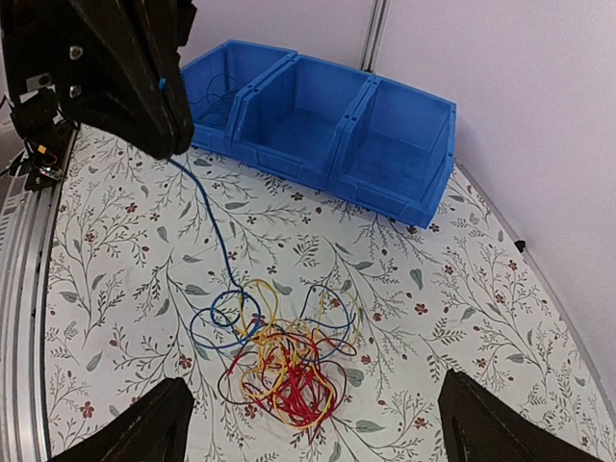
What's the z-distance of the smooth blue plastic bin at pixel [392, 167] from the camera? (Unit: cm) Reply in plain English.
It's about 54.6 cm away.
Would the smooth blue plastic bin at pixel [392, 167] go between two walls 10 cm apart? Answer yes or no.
No
